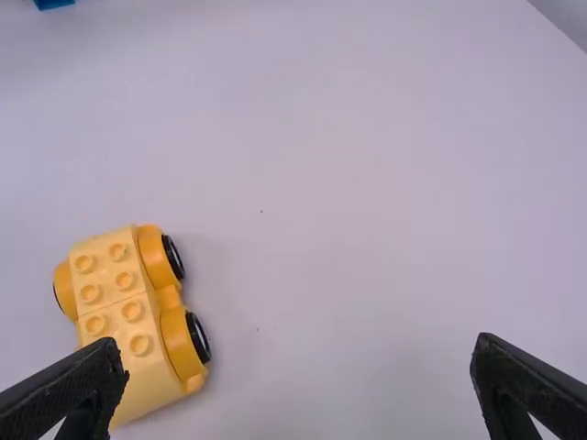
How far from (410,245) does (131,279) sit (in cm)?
16.0

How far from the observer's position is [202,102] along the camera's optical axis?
0.279 metres

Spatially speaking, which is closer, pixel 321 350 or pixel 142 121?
pixel 321 350

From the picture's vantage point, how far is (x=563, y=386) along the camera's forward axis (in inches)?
2.54

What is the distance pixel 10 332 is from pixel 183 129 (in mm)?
165

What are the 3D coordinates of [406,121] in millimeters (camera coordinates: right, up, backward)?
(86, 79, -274)

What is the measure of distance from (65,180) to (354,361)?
221mm

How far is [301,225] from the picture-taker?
0.230 metres

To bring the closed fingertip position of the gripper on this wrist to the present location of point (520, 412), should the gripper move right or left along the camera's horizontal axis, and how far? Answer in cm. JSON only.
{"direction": "right", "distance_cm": 5.1}

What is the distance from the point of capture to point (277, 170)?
0.250m

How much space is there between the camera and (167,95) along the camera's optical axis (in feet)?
0.925

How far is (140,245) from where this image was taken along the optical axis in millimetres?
188

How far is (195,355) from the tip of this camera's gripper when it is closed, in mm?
91

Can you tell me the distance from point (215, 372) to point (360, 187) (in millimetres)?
146

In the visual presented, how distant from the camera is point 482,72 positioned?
0.990ft

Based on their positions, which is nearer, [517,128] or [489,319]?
[489,319]

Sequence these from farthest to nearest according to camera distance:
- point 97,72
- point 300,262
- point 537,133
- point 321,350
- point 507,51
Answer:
point 507,51 → point 97,72 → point 537,133 → point 300,262 → point 321,350

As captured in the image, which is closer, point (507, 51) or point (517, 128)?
point (517, 128)

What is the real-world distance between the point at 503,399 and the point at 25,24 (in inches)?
17.00

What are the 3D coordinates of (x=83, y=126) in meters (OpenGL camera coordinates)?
(-0.158, 0.073, -0.266)

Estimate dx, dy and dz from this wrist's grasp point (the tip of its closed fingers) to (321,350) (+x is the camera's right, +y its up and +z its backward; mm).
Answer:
(14, -34, -100)

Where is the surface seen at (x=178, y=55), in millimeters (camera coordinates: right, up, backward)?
(-99, 144, -304)

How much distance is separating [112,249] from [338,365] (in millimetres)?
131

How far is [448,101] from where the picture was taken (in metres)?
0.285

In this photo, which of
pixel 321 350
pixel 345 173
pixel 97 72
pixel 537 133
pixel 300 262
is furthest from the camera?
pixel 97 72

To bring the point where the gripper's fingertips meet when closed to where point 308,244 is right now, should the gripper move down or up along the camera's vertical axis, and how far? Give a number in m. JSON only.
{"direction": "up", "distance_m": 0.022}

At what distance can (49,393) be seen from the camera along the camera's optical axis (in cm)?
6.9
